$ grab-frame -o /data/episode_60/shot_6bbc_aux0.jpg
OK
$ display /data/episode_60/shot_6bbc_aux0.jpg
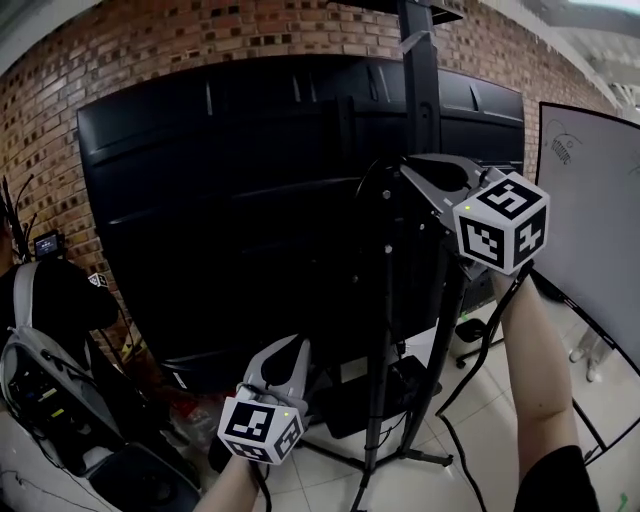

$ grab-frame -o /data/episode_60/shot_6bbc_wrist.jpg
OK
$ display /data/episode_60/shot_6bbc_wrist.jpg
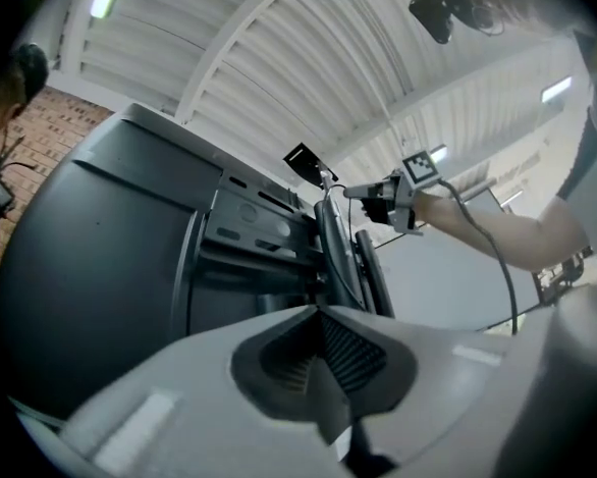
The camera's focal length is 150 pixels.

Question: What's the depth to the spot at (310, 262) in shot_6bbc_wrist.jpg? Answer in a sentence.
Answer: The camera is 248 millimetres from the spot at (310, 262) in shot_6bbc_wrist.jpg.

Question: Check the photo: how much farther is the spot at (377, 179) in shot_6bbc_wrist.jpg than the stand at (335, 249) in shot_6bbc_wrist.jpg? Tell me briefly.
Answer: By about 1654 millimetres.

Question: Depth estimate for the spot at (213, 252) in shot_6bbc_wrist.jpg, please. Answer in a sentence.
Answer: Its depth is about 153 millimetres.

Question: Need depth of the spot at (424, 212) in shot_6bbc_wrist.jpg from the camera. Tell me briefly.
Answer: About 218 millimetres.

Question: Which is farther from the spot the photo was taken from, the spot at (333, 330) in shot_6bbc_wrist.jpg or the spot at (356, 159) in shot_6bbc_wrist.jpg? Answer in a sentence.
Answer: The spot at (356, 159) in shot_6bbc_wrist.jpg is the farther one.

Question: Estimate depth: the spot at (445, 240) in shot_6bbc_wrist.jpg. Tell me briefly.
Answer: 809 millimetres or so.

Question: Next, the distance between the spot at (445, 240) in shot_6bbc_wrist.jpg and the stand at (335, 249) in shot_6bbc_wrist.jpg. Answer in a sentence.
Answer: I'd say 1100 millimetres.

